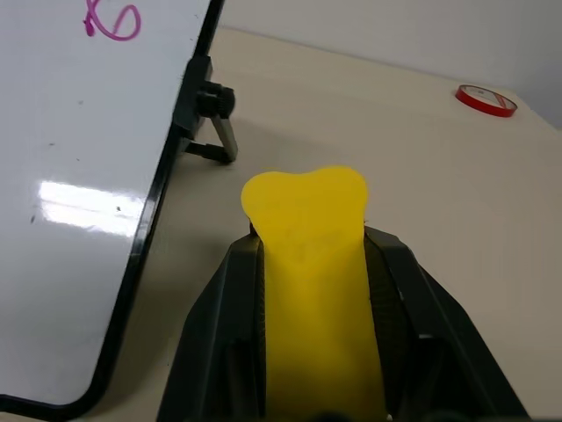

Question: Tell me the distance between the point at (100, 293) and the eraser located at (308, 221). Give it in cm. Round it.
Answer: About 8cm

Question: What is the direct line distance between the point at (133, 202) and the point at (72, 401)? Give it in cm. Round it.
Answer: About 7cm

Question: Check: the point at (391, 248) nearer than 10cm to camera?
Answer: Yes

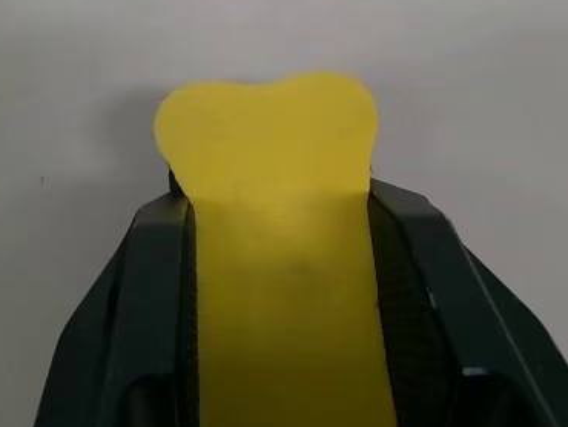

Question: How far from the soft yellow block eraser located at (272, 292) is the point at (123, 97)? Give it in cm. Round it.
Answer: About 6cm

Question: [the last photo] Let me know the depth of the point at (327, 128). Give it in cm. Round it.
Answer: About 10cm

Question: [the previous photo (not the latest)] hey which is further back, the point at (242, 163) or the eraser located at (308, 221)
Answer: The point at (242, 163)

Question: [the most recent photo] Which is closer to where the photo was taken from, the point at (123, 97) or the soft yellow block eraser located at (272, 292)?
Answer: The soft yellow block eraser located at (272, 292)

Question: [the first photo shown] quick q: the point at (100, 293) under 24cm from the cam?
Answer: Yes

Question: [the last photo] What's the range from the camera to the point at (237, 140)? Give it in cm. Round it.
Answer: About 9cm

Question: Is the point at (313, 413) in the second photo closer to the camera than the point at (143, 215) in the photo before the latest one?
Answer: Yes

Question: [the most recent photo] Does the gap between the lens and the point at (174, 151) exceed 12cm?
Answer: No

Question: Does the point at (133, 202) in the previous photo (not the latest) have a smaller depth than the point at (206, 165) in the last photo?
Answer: No

